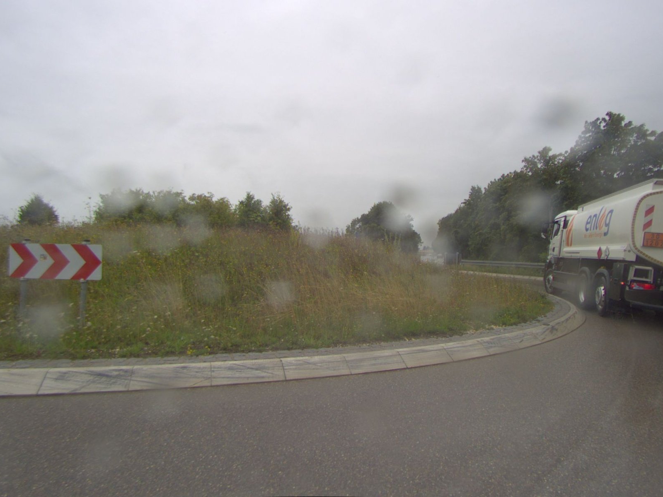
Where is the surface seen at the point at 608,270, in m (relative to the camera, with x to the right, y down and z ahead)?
(6.01, 0.46, 9.11)

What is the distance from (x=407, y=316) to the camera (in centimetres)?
668

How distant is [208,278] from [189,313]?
1.47m

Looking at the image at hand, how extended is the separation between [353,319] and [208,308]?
2351 mm

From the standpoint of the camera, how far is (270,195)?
16297 millimetres

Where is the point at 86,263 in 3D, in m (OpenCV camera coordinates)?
(-3.57, 0.21, 5.81)

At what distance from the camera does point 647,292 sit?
8.59 m

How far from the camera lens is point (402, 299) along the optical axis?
822 cm

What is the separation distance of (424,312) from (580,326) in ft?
12.9

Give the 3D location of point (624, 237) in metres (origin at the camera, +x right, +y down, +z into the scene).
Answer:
(6.27, -0.24, 8.99)

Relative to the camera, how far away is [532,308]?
9231 millimetres

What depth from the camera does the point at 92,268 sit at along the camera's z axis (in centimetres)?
582

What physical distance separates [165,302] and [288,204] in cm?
1028

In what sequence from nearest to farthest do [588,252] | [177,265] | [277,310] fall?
1. [277,310]
2. [177,265]
3. [588,252]

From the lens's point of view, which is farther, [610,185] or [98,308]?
[610,185]

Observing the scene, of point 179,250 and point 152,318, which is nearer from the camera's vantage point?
point 152,318

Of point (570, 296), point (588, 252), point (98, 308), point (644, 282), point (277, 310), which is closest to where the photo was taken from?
point (98, 308)

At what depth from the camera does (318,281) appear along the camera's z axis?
28.8 feet

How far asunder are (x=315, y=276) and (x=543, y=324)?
4.43 m

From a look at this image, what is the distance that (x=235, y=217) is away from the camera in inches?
585

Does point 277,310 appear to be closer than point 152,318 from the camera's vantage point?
No

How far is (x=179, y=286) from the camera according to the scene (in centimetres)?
730

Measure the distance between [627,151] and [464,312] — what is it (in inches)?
203
